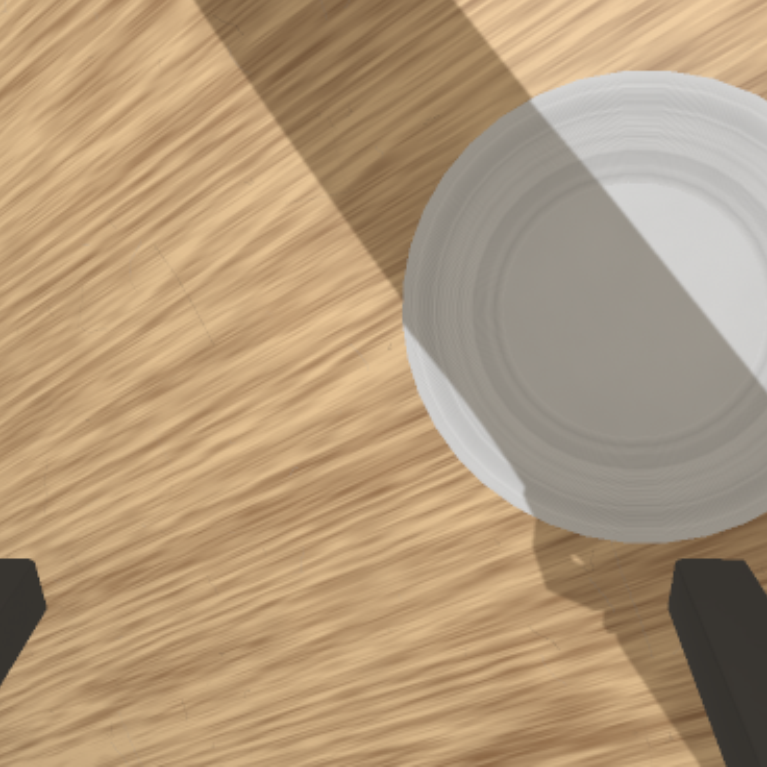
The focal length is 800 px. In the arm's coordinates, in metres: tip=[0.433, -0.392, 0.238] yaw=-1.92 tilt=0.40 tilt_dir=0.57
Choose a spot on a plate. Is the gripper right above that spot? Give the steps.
Plate: pixel (647, 307)
Spot straight below the gripper: (602, 312)
Error right in the picture ~ 0.019 m
Error up in the picture ~ 0.004 m
Picture right, in the arm's axes = (cos(yaw), sin(yaw)) = (cos(-1.92), sin(-1.92)) = (-0.342, -0.940)
Picture up, in the arm's axes = (-sin(yaw), cos(yaw)) = (0.940, -0.342)
Move = error right * picture right + error up * picture up = 0.019 * (-0.342, -0.940) + 0.004 * (0.940, -0.342) = (-0.003, -0.019) m
New position = tip + move = (0.433, -0.392) + (-0.003, -0.019) = (0.430, -0.411) m
Distance to move = sqrt((-0.003)**2 + (-0.019)**2) = 0.019 m
Lined up (within 0.02 m)? 0.019 < 0.02, so yes
